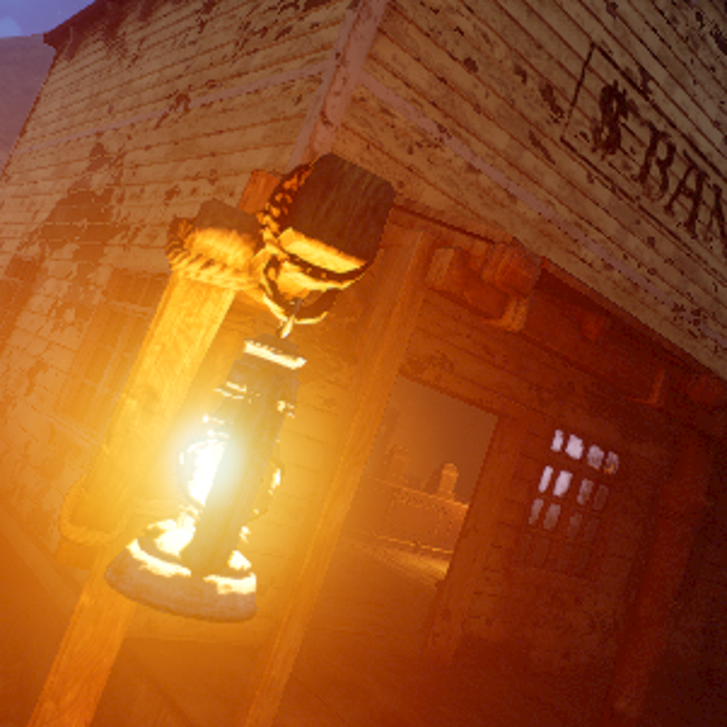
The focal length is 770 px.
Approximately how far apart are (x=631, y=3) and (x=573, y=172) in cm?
183

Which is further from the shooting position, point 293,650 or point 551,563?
point 551,563

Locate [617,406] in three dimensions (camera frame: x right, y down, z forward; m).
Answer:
(2.66, 0.44, 7.73)

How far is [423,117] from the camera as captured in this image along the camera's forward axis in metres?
5.87

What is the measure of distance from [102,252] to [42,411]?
1.63m

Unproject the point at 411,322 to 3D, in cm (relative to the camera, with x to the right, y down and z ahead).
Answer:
(26, -21, 375)

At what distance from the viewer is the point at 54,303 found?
8.74 m

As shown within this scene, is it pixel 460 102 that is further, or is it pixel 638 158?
pixel 638 158

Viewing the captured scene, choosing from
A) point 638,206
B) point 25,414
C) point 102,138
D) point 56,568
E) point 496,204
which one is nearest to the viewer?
point 56,568

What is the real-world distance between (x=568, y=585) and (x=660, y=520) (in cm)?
220

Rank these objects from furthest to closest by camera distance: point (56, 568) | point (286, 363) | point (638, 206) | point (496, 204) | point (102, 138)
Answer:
point (102, 138) → point (638, 206) → point (496, 204) → point (56, 568) → point (286, 363)

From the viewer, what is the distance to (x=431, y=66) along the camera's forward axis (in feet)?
19.2

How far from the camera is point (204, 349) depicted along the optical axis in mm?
1853

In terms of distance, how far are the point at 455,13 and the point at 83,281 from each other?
4.54 metres

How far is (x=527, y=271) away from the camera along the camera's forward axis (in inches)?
135

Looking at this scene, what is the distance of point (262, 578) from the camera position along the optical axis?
567cm

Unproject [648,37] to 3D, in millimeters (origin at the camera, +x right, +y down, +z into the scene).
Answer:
(2857, -3264, 7252)

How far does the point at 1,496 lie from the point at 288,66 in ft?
15.4

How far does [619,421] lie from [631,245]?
72.0 inches

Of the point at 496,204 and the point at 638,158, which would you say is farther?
the point at 638,158

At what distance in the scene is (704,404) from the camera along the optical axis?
178 inches

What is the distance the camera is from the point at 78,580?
229 inches

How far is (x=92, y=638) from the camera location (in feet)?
8.35
